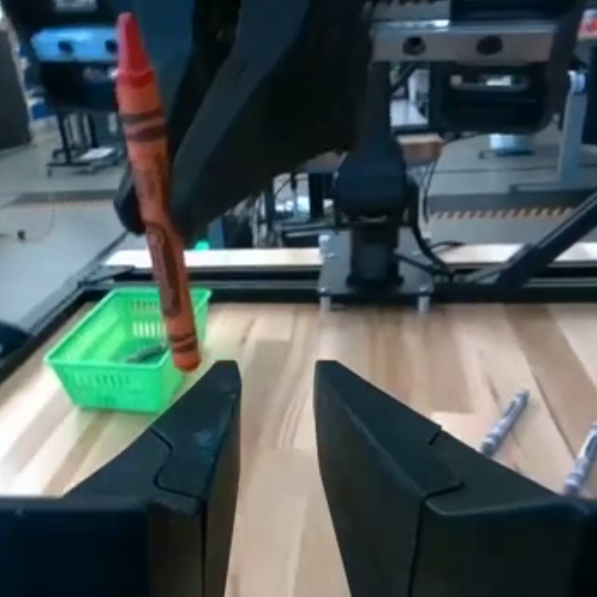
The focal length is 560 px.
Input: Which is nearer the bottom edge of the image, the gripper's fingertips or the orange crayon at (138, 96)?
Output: The gripper's fingertips
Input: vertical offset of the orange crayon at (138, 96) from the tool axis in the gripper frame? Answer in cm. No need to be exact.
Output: 5 cm up
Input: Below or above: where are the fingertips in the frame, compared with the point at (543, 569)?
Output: Above
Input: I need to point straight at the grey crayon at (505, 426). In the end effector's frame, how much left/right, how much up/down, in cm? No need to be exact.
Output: 19 cm to the right and 18 cm down
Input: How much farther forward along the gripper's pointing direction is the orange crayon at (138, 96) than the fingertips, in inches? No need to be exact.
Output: Approximately 1 in
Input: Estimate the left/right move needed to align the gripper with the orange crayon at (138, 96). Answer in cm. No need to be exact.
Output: 3 cm to the left
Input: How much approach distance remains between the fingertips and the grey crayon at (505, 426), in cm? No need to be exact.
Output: Approximately 26 cm
